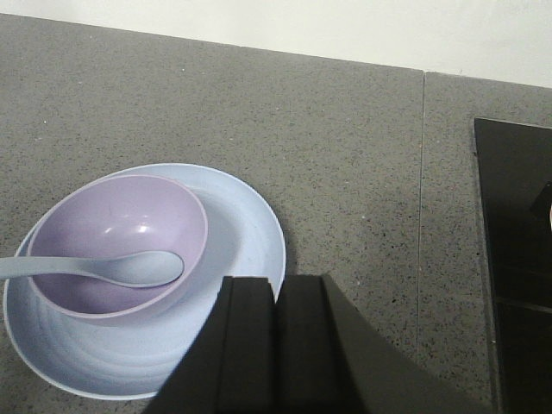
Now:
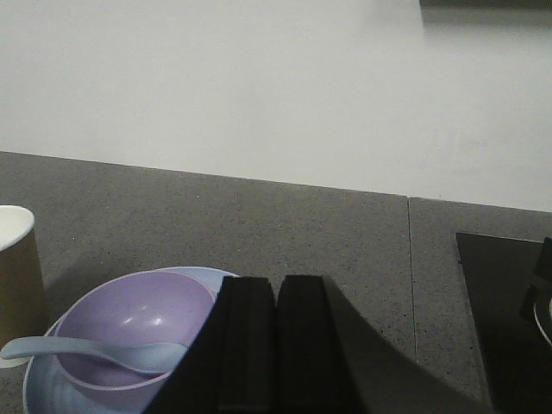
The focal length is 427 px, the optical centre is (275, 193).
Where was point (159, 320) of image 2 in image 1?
[144, 227]
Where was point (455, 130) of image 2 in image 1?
out of view
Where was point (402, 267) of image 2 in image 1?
[411, 161]
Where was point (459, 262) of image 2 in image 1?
[474, 154]
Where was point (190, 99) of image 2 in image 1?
out of view
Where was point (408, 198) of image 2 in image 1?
[424, 74]
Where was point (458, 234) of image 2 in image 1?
[477, 120]
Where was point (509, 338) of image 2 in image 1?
[519, 244]
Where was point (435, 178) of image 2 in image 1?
[459, 50]
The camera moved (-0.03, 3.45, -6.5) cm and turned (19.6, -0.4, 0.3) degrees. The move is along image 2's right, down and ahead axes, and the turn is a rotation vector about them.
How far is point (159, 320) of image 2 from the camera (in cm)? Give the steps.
Match in image 1: (144, 227)
Lens distortion: small
Corrected for the turn = (144, 227) rotated by (-19.6, 0.4, -0.3) degrees = (136, 385)
Parallax in y = 385 - 320 = 65 px
Pixels from centre = 385 - 193 = 192 px
Depth = (focal length * move down - pixels from centre * move ahead) / parallax = (427 * 3.45 - 192 * (-6.5)) / 65 = (1473.15 - (-1248)) / 65 = 2721.15 / 65 = 41.9 cm
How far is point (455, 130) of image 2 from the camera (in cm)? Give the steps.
Match in image 1: out of view, so can't triangulate
Depth ~ 63.6 cm
